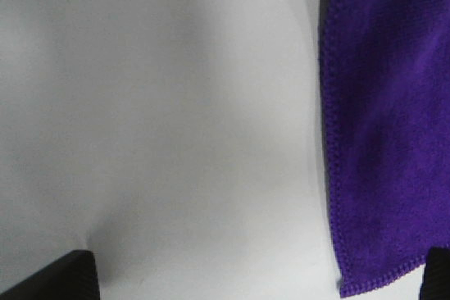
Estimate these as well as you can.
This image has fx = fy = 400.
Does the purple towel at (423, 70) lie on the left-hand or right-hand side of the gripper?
right
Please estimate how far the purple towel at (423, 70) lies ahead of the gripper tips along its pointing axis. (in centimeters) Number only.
3.7
